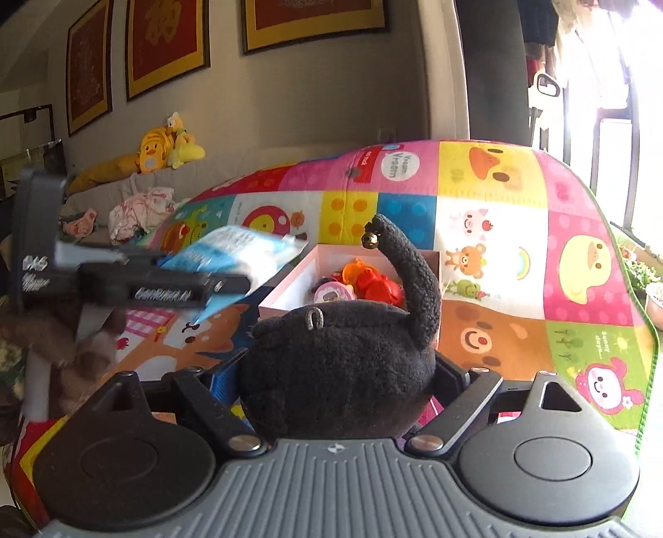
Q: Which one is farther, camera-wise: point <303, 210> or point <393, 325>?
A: Point <303, 210>
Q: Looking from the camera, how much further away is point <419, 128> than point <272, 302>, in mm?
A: 810 mm
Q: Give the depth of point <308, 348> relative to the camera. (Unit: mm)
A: 100 mm
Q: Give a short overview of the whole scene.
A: A black and grey gripper holds a dark grey plush item with a curved, tail-like part in what looks like a living room. Behind it, a box of colourful items sits on a bright cartoon mat, and a second gripper on the left holds a blue and white packet. Further back are a sofa with yellow plush toys, framed red and gold pictures on the wall, and a bright window area on the right.
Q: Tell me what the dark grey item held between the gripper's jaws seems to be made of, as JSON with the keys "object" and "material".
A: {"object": "dark grey item between the jaws", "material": "soft, fuzzy plush fabric"}
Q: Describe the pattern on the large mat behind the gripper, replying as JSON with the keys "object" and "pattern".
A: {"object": "large mat", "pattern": "colourful patchwork of squares with cartoon animals and polka dots"}
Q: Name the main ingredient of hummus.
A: Chickpeas
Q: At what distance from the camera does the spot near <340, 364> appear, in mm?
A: 97 mm
